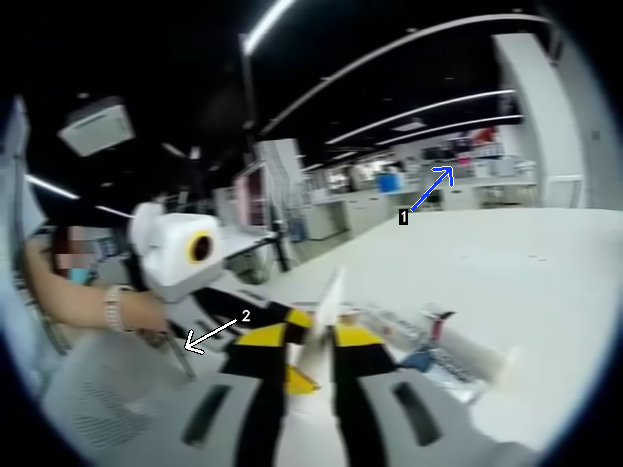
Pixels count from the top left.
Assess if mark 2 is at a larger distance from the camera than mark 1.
No.
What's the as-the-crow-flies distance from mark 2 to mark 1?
4426 mm.
